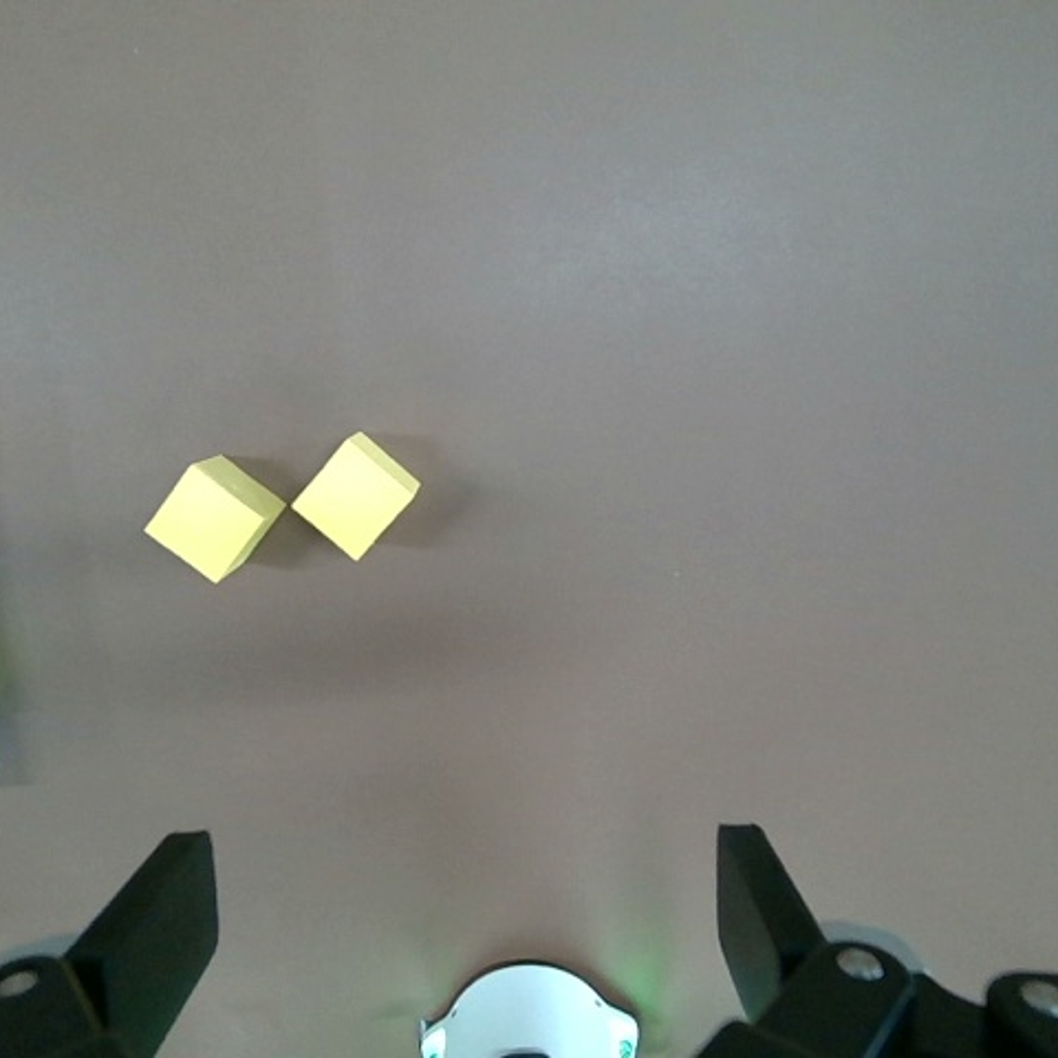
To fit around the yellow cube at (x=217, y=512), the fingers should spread 0.068 m.
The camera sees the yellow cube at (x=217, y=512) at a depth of 0.592 m.
